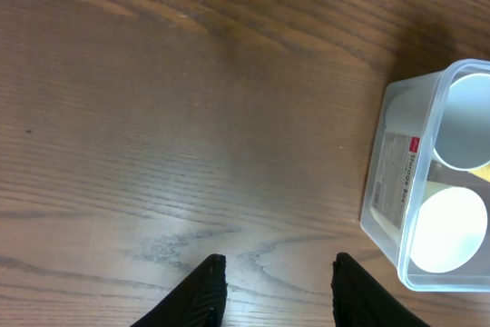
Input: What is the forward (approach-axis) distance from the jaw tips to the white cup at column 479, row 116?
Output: 17.5 centimetres.
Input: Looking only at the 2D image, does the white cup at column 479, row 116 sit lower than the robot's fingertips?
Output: No.
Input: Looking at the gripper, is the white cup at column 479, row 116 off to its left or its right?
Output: Right.
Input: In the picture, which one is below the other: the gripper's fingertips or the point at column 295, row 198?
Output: The gripper's fingertips.
